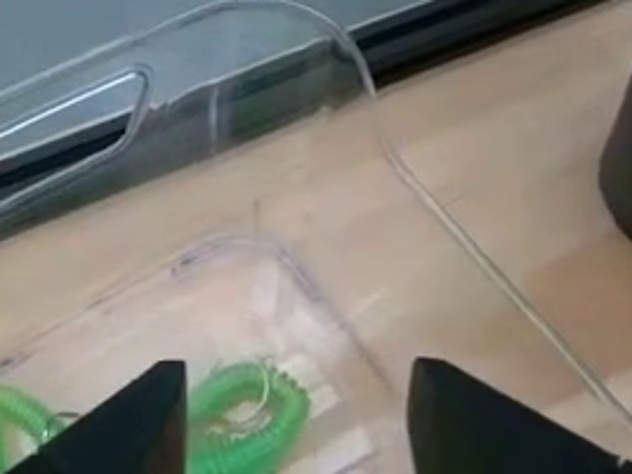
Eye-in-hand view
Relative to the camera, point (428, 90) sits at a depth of 34 cm.
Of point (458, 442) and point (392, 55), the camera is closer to point (458, 442).
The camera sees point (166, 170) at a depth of 31 cm.
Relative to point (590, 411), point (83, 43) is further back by 118 cm.
